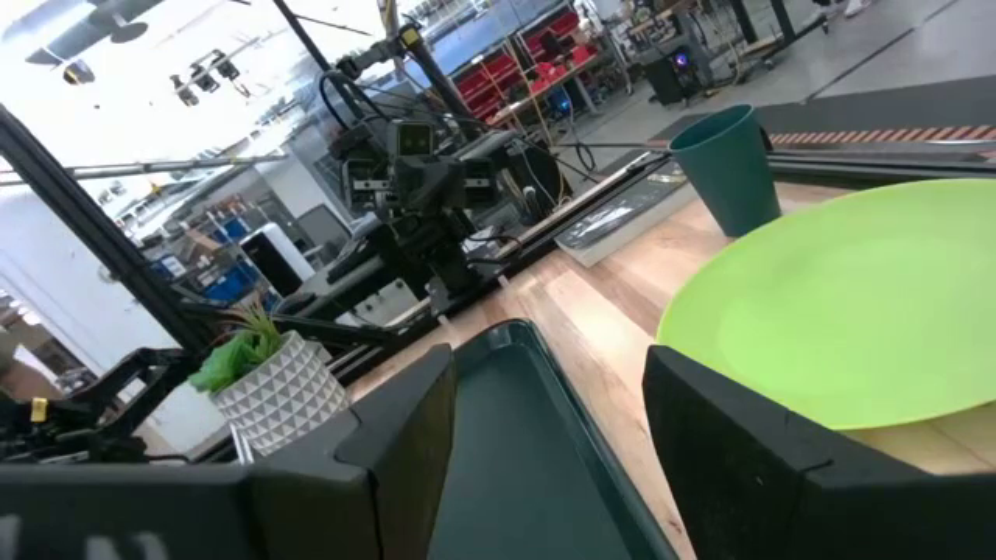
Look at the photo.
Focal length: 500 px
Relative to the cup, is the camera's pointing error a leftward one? yes
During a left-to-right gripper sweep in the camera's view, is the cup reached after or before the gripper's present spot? after
